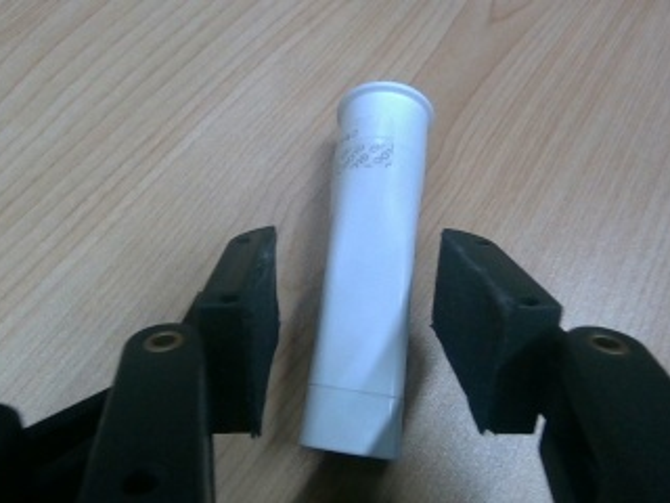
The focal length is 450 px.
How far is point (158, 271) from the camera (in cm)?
12.0
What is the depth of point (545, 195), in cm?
13.5
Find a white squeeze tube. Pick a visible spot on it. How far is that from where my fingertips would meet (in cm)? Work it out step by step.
Where the fingertips would meet: at (357, 277), depth ≈ 11.2 cm
White squeeze tube: at (386, 112), depth ≈ 11.3 cm
Forward = object depth - fingertip depth = 11.3 - 11.2 = 0.1 cm
Right of the fingertips ≈ 0.7 cm
Down from the fingertips ≈ -4.1 cm
Total distance = √(forward² + right² + down²) = √(0.1² + 0.7² + (-4.1)²) = 4.2 cm
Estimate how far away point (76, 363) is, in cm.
10.9
